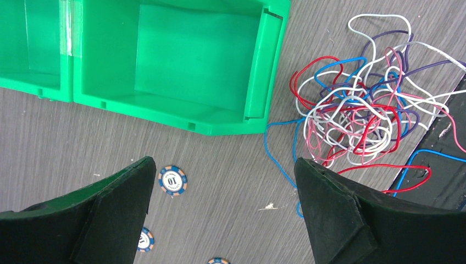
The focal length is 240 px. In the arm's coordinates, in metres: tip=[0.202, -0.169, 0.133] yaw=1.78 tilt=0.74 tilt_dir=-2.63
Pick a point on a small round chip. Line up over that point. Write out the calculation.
Small round chip: pixel (172, 176)
Spot straight below the gripper: (258, 130)
Gap right in the picture ≈ -0.109 m
Gap up in the picture ≈ -0.064 m
Picture right, in the arm's axes = (cos(yaw), sin(yaw)) = (cos(1.78), sin(1.78)) = (-0.208, 0.978)
Picture up, in the arm's axes = (-sin(yaw), cos(yaw)) = (-0.978, -0.208)
Move = gap right × picture right + gap up × picture up = -0.109 × (-0.208, 0.978) + (-0.064) × (-0.978, -0.208) = (0.085, -0.093) m
Target = tip + move = (0.202, -0.169) + (0.085, -0.093) = (0.287, -0.262) m
Length of the move = √(0.085² + (-0.093)²) = 0.126 m
Lined up before moving (within 0.02 m)? 0.126 ≥ 0.02, so no
